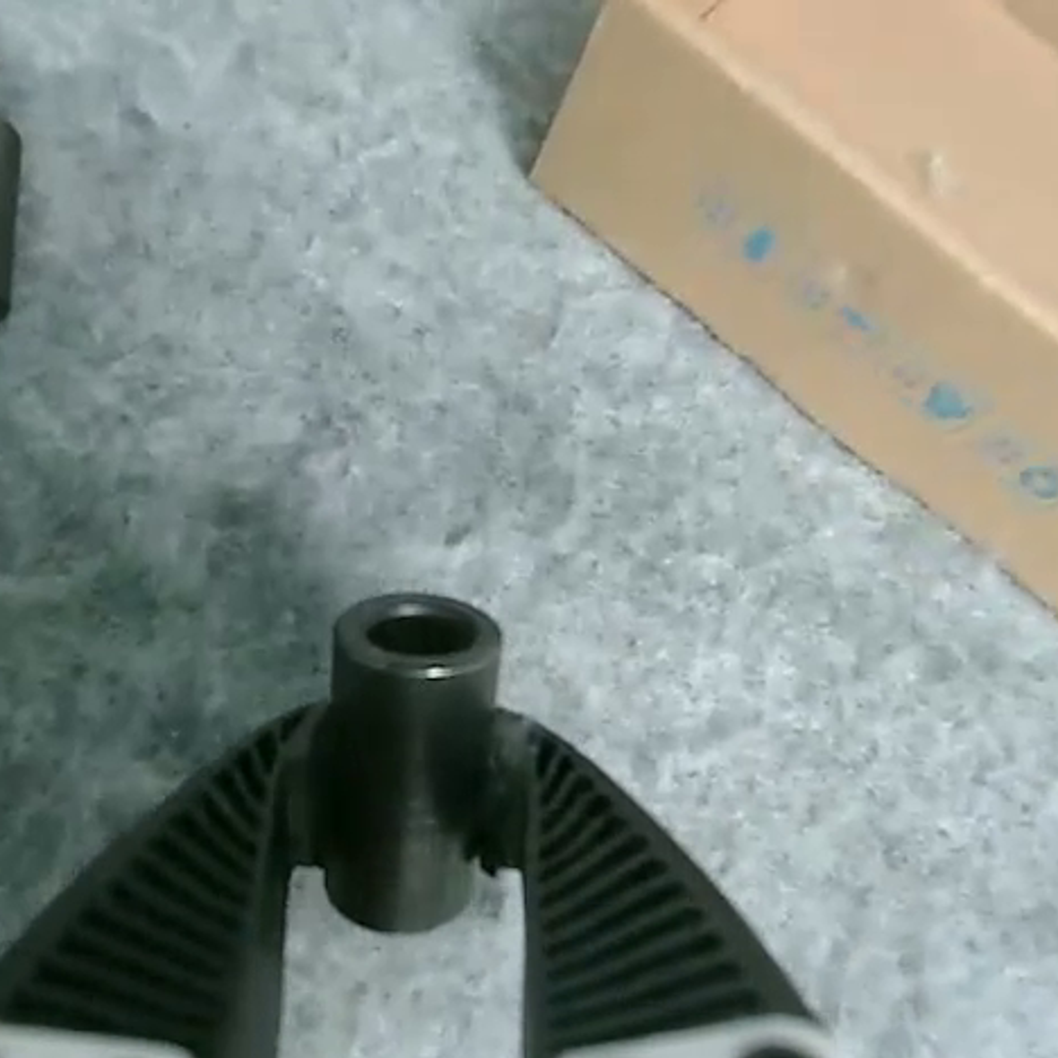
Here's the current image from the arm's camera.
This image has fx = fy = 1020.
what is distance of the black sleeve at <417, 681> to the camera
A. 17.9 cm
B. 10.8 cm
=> B
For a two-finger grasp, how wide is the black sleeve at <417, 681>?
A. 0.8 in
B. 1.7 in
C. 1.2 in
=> A
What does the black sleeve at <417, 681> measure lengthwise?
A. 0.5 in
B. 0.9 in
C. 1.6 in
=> C
